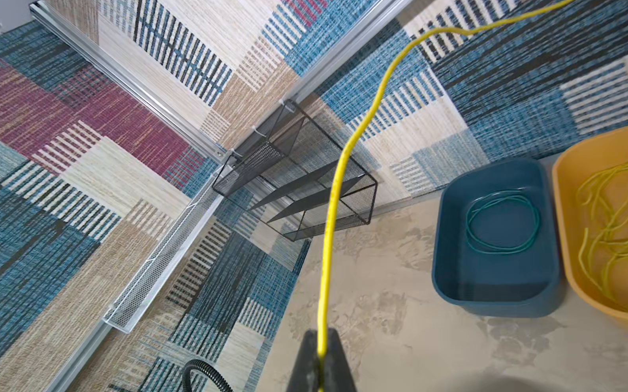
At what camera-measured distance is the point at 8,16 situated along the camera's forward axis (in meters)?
0.64

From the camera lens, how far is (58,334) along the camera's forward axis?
57.2 centimetres

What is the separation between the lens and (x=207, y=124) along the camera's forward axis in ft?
2.64

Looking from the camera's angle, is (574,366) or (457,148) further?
(457,148)

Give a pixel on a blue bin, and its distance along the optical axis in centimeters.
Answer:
[495, 303], 34.0 centimeters

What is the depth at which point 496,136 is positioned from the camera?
514mm

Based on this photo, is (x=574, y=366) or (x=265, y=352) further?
(x=265, y=352)

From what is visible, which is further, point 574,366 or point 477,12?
point 477,12

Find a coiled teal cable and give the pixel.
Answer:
(503, 251)

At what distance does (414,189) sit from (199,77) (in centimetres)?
60.6

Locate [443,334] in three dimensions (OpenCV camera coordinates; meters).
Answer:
(0.213, 0.213, 0.433)

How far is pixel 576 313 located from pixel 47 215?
96.9 centimetres

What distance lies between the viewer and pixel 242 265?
2.796ft

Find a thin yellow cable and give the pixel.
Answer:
[339,168]

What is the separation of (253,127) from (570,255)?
2.059 ft

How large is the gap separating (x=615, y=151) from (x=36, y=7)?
120.1cm

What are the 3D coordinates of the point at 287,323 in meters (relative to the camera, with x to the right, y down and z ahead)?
(-0.076, 0.345, 0.771)

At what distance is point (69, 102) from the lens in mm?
682

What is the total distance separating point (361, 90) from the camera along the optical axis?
0.55 metres

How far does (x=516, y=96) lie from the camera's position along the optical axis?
0.45 metres
